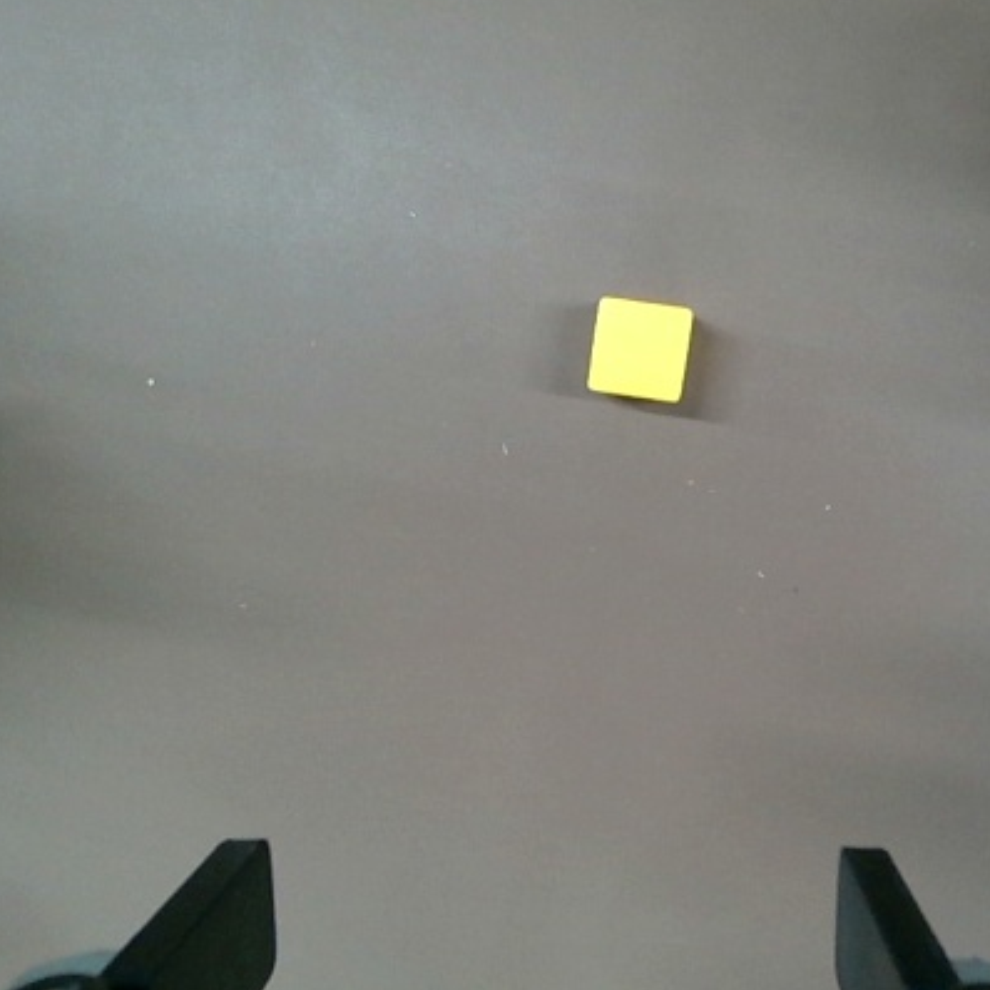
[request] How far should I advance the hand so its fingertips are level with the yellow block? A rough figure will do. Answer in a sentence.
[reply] The forward offset of the yellow block from the gripper's fingertips along the gripper's axis is 36 cm.
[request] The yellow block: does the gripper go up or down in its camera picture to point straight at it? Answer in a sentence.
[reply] Seen from the hand camera, aiming at the yellow block calls for a shift up.
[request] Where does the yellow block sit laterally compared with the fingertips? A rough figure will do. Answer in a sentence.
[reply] The side offset from the fingertips to the yellow block works out to 2 cm right.
